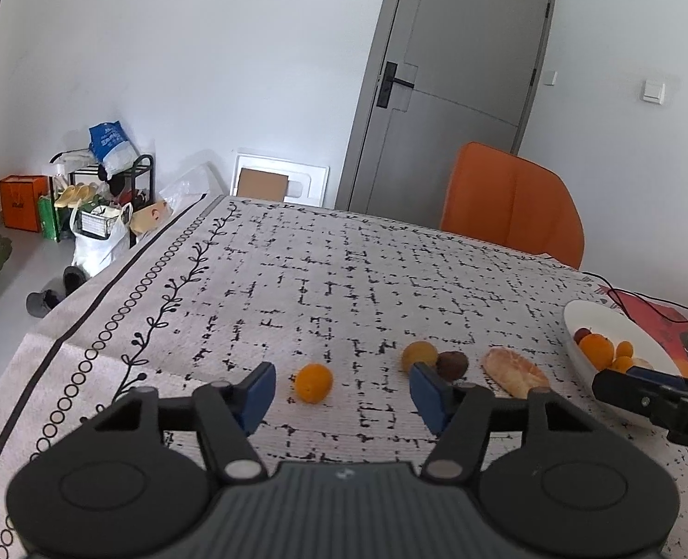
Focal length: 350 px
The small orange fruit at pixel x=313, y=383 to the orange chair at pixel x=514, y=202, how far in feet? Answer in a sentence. Between the small orange fruit at pixel x=313, y=383 and the orange chair at pixel x=514, y=202, the distance is 2.6 ft.
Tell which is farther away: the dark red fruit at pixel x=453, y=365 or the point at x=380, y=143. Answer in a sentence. Between the point at x=380, y=143 and the dark red fruit at pixel x=453, y=365, the one that lies farther from the camera is the point at x=380, y=143.
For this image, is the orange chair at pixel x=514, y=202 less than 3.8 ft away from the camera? yes
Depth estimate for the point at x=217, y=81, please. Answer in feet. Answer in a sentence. From the look of it, the point at x=217, y=81 is 4.5 ft from the camera.
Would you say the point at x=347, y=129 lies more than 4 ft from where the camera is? yes
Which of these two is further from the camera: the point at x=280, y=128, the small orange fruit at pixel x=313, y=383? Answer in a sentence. Comparing how far the point at x=280, y=128 and the small orange fruit at pixel x=313, y=383 are from the camera, the farther is the point at x=280, y=128.
